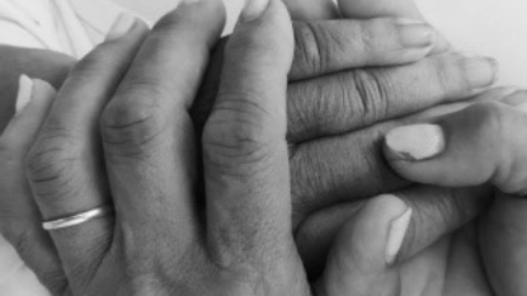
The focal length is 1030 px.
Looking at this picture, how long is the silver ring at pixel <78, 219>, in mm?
19 millimetres
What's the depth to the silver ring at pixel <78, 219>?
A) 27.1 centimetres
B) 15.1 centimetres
A
